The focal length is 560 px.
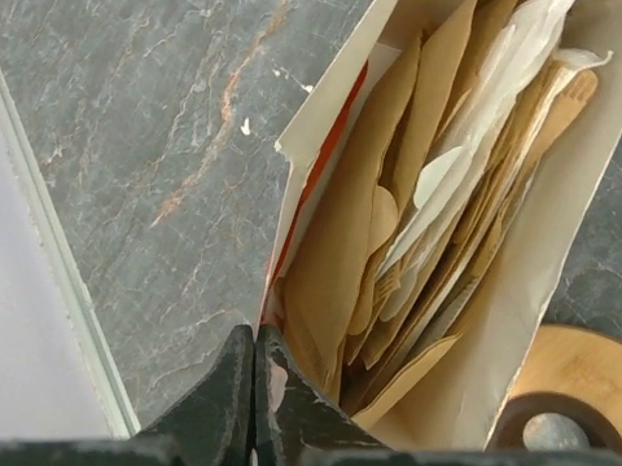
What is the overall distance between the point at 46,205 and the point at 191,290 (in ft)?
0.573

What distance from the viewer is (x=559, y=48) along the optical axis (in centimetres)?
14.2

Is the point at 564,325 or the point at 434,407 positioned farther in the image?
the point at 564,325

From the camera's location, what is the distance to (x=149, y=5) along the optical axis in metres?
0.395

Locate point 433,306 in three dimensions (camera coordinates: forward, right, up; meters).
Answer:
(0.149, 0.032, -0.019)

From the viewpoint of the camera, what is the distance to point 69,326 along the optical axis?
0.491m

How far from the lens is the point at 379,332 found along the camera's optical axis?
15.1cm

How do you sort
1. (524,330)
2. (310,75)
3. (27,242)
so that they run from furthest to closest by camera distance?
(27,242), (310,75), (524,330)

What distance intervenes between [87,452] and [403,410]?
0.136m

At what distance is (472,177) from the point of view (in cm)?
14.3

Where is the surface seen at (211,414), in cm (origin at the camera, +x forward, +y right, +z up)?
(8.4, -1.5, -2.8)

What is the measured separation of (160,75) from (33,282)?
0.231 meters

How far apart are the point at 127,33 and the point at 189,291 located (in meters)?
0.194

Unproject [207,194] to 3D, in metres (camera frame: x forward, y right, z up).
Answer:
(0.373, -0.069, 0.025)

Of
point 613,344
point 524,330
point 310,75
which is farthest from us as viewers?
point 310,75

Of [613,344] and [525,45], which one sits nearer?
[525,45]

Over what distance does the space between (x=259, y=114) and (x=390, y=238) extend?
230 millimetres

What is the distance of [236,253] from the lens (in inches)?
14.29

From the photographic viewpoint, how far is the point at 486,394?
14.0cm

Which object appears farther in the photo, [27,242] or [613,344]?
[27,242]

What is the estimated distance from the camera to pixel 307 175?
142 mm

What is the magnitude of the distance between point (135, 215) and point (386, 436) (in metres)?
0.298

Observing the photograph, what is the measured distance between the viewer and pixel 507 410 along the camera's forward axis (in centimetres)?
26.6
